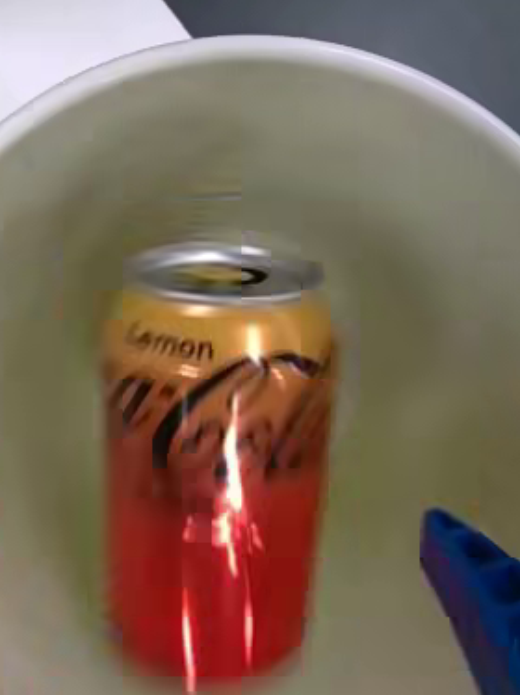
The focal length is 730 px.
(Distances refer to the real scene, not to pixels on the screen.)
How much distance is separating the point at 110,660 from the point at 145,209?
164 millimetres

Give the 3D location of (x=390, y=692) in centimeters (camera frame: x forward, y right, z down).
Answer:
(23.3, 4.0, 10.7)

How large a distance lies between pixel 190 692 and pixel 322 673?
46 millimetres

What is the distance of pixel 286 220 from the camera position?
1.000ft

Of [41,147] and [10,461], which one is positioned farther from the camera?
[10,461]

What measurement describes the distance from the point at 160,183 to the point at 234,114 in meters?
0.057

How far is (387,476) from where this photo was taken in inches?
12.64

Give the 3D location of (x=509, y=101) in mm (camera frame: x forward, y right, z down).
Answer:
(1071, 360, -358)

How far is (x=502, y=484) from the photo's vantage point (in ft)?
0.837

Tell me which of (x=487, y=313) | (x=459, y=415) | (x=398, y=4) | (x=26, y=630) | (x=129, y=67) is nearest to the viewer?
(x=129, y=67)

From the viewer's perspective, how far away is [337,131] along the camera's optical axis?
0.724 feet

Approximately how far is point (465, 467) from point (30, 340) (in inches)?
6.81

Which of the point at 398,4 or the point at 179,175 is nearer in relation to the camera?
the point at 179,175

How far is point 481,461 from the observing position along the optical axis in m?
0.268

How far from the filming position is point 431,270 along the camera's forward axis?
0.886 feet

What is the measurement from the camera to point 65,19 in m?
0.405

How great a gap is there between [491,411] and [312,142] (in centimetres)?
11.3

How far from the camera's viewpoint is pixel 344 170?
24.6 cm

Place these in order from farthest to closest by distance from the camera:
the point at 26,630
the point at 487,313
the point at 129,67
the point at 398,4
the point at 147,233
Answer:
1. the point at 398,4
2. the point at 147,233
3. the point at 487,313
4. the point at 26,630
5. the point at 129,67

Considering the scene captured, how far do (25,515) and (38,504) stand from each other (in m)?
0.012

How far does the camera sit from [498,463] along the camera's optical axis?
25.8cm

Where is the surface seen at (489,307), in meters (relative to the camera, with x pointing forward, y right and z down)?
(0.250, 0.076, -0.014)

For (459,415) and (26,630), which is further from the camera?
(459,415)
